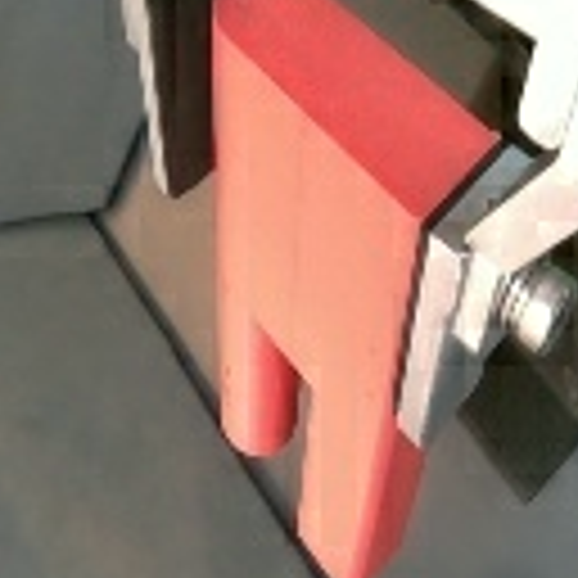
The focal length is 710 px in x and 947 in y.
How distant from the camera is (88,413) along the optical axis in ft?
1.407

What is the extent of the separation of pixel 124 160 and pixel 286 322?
1.104 ft

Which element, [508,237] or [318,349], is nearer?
[508,237]

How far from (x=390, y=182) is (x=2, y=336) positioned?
1.282 ft

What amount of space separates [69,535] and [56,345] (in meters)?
0.098

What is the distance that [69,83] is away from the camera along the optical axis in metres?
0.452

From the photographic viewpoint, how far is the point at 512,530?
33.9 centimetres

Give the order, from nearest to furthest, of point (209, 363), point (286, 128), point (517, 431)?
point (286, 128) → point (517, 431) → point (209, 363)

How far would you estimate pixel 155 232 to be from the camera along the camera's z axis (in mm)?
465

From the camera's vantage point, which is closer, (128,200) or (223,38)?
(223,38)

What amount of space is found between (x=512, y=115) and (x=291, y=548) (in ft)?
0.682

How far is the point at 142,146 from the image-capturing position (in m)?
0.469

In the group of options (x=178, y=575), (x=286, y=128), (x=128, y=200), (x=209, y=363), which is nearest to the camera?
(x=286, y=128)

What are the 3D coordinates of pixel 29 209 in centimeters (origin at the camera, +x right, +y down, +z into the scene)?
(-17.6, -4.0, 48.1)

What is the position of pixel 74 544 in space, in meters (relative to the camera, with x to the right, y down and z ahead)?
(-0.124, 0.110, 0.394)

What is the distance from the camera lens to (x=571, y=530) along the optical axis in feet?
1.064

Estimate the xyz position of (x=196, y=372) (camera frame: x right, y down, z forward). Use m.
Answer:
(-0.059, 0.040, 0.446)

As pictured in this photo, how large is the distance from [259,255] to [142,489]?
0.279 metres

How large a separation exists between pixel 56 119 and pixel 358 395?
1.200 ft

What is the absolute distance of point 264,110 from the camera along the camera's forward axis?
0.454 ft

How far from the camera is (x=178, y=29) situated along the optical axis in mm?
149

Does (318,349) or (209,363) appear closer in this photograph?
(318,349)

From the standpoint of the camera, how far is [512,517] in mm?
339
